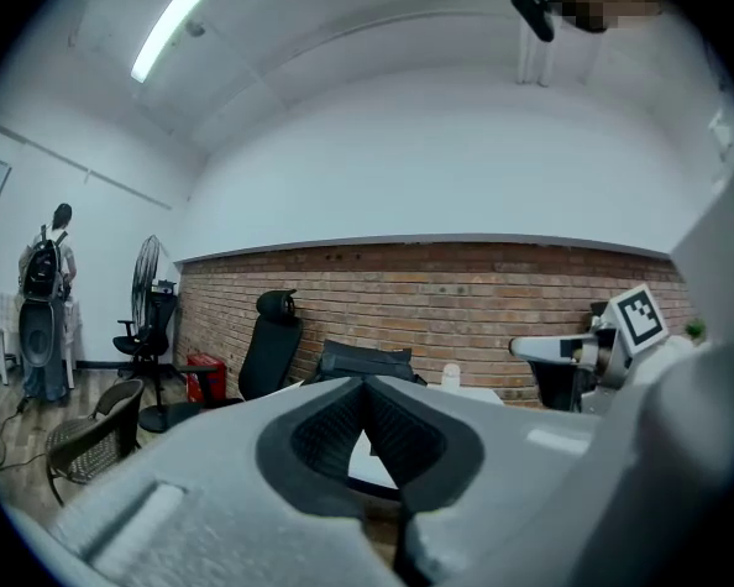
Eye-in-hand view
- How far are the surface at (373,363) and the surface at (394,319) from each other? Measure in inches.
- The estimated distance from the surface at (394,319) to the surface at (373,363) is 14.1 inches.
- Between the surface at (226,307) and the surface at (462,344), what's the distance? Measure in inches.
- The real-world distance between the surface at (226,307) and the surface at (462,344) is approximately 66.6 inches.
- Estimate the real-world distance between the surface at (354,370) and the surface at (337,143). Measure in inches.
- Measured point to point, the surface at (354,370) and the surface at (337,143) are 50.2 inches apart.
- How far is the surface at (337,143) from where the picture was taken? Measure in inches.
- The surface at (337,143) is at a depth of 38.9 inches.
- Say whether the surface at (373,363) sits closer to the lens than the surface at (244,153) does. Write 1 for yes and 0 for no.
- 1
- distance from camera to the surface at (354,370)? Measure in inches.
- The z-distance from the camera to the surface at (354,370) is 22.0 inches.
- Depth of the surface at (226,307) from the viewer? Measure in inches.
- From the lens, the surface at (226,307) is about 52.4 inches away.
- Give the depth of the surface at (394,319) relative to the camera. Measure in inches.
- The photo places the surface at (394,319) at a depth of 35.3 inches.
